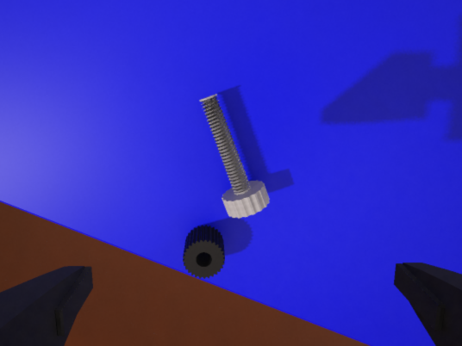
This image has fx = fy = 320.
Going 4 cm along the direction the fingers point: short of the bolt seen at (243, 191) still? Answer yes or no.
Yes

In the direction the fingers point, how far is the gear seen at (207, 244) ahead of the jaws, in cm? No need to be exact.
8 cm

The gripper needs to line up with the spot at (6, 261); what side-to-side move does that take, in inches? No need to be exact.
Left 11 in

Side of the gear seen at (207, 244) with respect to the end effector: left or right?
Left

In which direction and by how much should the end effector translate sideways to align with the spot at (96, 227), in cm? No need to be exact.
Left 8 cm

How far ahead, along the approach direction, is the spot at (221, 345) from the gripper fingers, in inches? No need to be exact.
12 in

